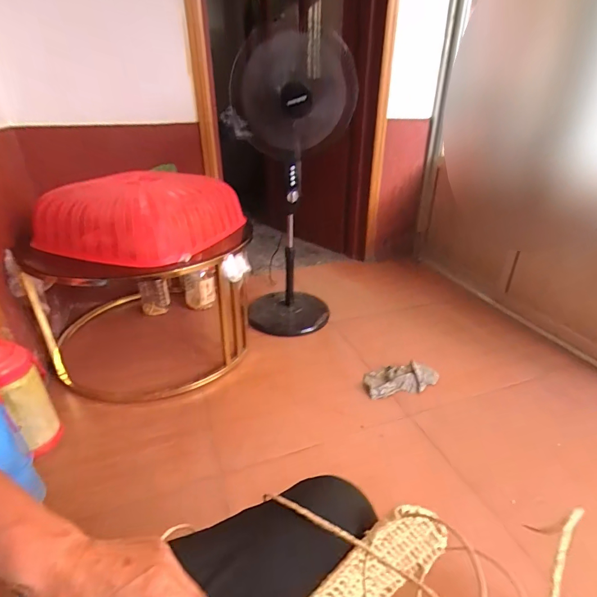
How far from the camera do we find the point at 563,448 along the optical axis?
1.065m

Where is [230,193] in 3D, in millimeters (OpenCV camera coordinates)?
(-232, -360, 1269)

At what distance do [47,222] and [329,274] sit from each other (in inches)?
49.94

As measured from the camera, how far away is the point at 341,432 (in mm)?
1100

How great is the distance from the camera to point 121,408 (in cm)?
116.4

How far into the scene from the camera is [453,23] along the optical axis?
6.351 feet

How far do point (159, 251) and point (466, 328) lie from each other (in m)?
1.324

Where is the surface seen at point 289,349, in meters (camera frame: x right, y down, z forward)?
(-0.037, 0.203, 1.459)

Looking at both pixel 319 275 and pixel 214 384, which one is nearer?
pixel 214 384

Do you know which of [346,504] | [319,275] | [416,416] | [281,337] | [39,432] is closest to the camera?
[346,504]

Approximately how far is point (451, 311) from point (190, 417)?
4.195 feet

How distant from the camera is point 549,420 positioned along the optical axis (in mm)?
1154

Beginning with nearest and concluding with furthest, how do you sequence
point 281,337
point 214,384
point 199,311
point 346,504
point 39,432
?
1. point 346,504
2. point 39,432
3. point 214,384
4. point 281,337
5. point 199,311

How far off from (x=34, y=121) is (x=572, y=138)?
2372 mm

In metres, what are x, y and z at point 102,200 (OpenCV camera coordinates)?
(-0.575, -0.286, 1.083)

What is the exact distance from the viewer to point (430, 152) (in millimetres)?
2120

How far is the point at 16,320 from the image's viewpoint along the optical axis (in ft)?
3.603

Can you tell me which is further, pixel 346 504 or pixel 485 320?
pixel 485 320

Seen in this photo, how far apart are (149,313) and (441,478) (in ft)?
4.270

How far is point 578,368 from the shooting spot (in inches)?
54.99

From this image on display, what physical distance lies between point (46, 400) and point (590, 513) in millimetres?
1407

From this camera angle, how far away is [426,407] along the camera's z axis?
1194mm

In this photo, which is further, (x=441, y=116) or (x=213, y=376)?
(x=441, y=116)
